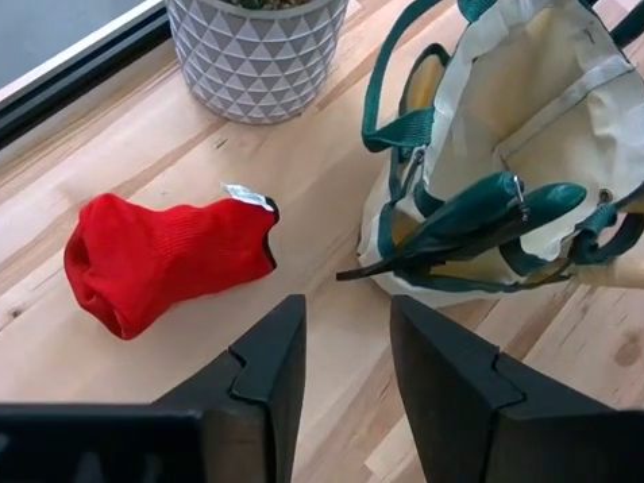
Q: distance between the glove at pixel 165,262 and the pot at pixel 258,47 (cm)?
14.9
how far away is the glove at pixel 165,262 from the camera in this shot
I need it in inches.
10.5
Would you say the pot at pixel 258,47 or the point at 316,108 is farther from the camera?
point at 316,108
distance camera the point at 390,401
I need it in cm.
32.9
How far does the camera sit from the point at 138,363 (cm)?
30.6
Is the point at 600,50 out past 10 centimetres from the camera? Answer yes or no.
Yes.
